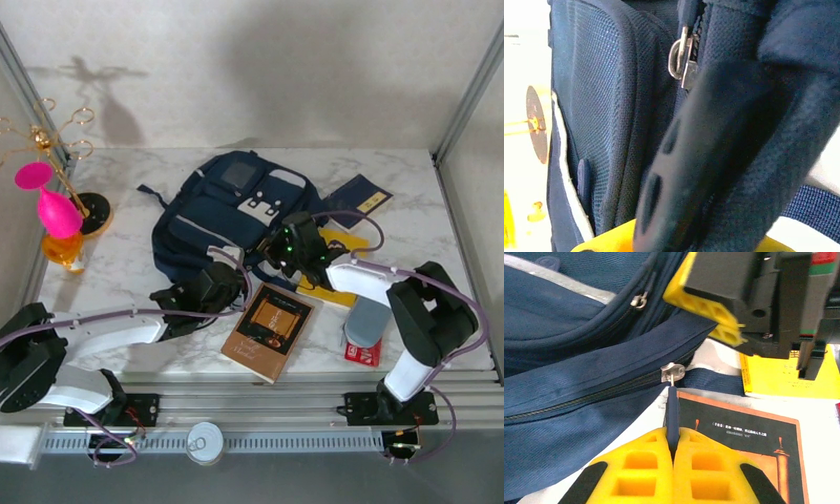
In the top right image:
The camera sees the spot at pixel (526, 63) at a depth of 615 mm.
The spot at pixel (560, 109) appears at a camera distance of 236 mm.
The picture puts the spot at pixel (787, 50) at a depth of 52 mm.
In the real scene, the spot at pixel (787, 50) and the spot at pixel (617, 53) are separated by 92 mm, point to point.
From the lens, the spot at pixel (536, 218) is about 466 mm away.
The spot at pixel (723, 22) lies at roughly 63 mm from the camera.
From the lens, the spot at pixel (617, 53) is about 129 mm away.
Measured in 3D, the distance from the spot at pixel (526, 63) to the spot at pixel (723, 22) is 652 mm.
